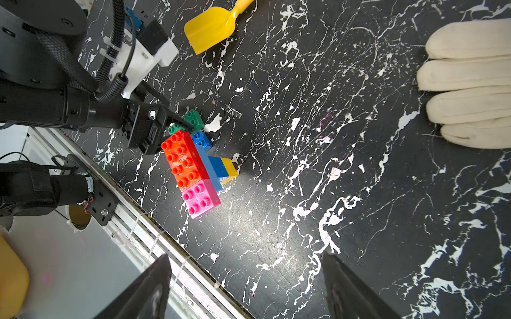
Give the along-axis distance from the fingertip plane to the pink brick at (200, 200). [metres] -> 0.097 m
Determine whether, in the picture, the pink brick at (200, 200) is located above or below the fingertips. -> above
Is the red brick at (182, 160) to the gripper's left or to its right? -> left
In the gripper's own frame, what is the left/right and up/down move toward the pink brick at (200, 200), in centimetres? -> 5.4 cm left / 3.6 cm down
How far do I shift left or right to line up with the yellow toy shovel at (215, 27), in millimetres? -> 60 mm left
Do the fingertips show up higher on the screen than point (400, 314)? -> yes
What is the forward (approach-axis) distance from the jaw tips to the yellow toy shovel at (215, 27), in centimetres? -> 31.6 cm
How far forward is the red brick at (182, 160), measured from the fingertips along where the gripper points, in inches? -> 5.0 in
